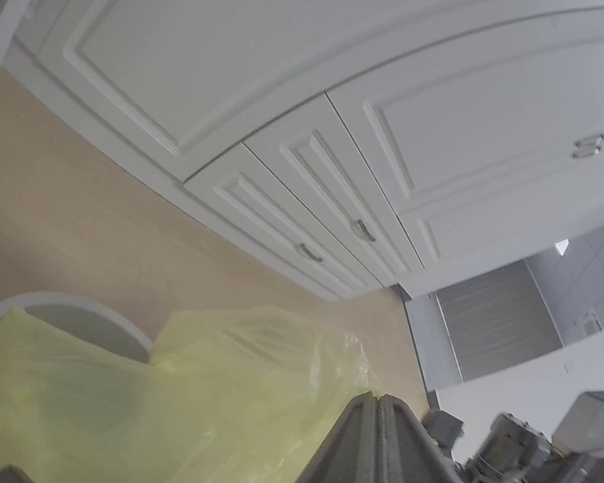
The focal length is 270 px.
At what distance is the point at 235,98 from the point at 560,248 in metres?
5.269

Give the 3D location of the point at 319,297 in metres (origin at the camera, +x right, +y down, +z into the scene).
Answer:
(0.068, 0.234, 1.115)

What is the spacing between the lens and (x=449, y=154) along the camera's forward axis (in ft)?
1.748

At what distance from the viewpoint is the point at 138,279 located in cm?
51.3

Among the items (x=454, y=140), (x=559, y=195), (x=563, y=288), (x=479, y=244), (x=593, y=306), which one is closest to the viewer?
(x=454, y=140)

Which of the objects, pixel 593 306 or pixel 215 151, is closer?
pixel 215 151

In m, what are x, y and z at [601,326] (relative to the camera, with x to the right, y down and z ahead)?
(4.499, 1.279, 2.300)

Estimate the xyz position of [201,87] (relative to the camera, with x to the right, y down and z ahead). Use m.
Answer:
(-0.180, -0.257, 0.429)

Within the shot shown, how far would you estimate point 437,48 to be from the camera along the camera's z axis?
0.353m

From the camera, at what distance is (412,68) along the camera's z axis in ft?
1.276

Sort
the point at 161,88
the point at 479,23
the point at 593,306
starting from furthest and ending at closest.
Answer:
the point at 593,306
the point at 161,88
the point at 479,23

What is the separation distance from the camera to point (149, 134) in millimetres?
492

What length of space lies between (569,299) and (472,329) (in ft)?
7.680

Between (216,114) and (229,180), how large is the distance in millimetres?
156

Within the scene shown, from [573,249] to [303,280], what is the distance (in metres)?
4.663

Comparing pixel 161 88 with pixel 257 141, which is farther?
pixel 257 141

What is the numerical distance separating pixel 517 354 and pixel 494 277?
1943 millimetres

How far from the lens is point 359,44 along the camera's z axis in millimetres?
367

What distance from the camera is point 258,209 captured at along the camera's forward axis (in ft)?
2.194

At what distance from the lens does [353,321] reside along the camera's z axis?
130.8 centimetres

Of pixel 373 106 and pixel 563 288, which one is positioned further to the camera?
pixel 563 288

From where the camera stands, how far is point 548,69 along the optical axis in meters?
0.327

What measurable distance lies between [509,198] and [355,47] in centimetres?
62.5
